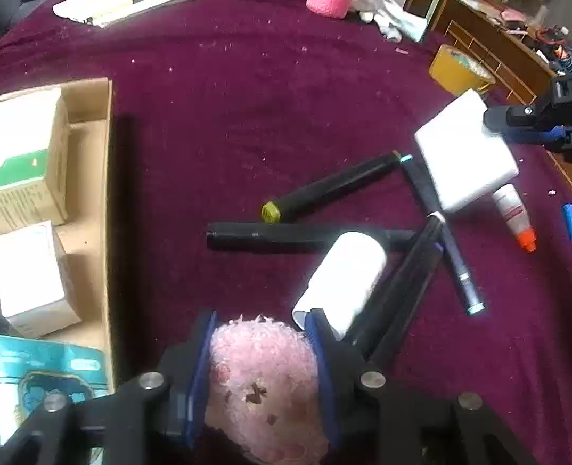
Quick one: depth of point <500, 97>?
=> 49.0 cm from the camera.
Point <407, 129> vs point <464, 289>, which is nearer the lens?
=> Looks like point <464, 289>.
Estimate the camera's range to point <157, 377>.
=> 7.5 cm or so.
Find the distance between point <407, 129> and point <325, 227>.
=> It's about 19.2 cm.
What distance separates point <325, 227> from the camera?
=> The depth is 20.3 cm.
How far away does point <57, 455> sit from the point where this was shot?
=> Estimated at 4.3 cm.
